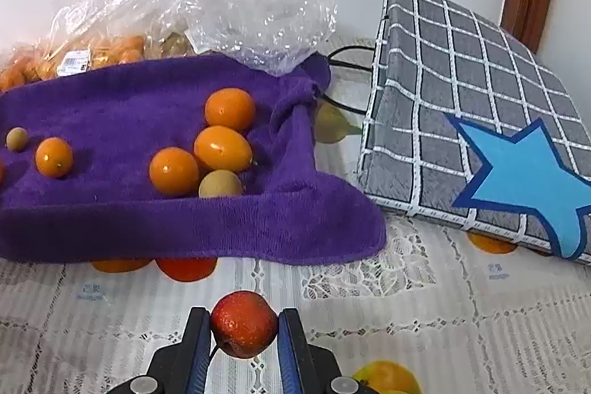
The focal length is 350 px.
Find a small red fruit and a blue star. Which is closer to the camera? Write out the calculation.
Small red fruit: at (244, 324), depth ~ 10.9 cm
Blue star: at (494, 138), depth ~ 22.8 cm
Compare the depths: 10.9 < 22.8
Closer to the camera: small red fruit
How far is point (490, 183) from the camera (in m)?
0.195
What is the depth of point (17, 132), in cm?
27.9
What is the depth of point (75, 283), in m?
0.195
